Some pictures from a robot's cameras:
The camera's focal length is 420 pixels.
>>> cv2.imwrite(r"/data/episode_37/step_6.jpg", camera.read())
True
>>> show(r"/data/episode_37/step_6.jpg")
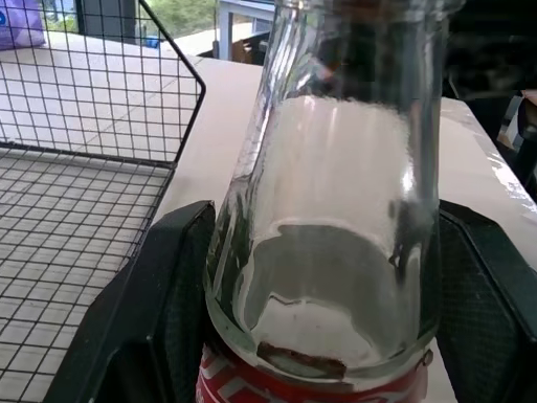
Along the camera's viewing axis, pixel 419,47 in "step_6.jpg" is 6.8 cm out.
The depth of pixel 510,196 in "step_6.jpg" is 35.5 cm.
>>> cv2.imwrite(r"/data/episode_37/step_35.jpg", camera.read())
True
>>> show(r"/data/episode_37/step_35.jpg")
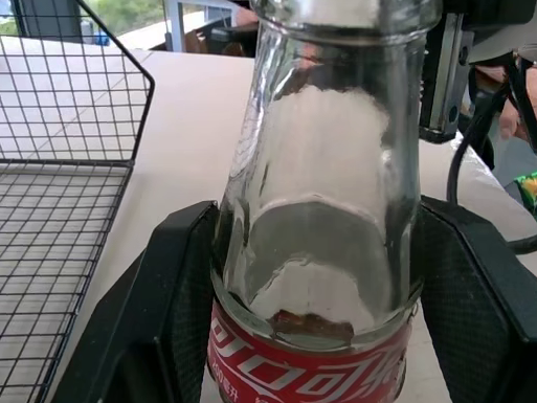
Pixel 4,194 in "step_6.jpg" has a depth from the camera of 27.5 cm.
